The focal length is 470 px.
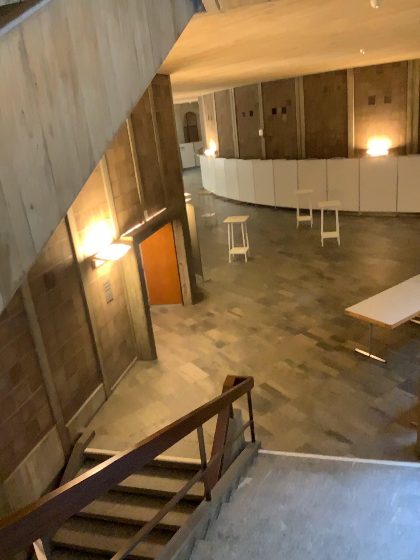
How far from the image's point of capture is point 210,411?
130 inches

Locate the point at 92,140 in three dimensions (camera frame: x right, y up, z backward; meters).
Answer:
(-0.61, 0.70, -2.44)

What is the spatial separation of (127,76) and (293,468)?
376 cm

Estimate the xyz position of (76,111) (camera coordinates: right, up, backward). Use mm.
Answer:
(-654, 801, -2307)

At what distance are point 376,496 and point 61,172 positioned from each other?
3.65 metres

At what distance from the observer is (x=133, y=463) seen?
92.7 inches

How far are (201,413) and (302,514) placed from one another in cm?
133

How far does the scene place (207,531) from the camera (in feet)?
11.0

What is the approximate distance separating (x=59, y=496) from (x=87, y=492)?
17cm

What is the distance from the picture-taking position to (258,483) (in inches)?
168

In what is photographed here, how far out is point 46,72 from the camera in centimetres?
206

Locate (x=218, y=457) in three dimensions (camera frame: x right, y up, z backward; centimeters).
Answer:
(9, -162, -412)

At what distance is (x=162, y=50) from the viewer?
3451 millimetres

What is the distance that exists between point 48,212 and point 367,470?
382 centimetres

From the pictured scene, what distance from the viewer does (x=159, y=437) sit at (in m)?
2.68

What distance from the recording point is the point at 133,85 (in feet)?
9.50

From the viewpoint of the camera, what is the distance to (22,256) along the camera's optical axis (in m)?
1.88
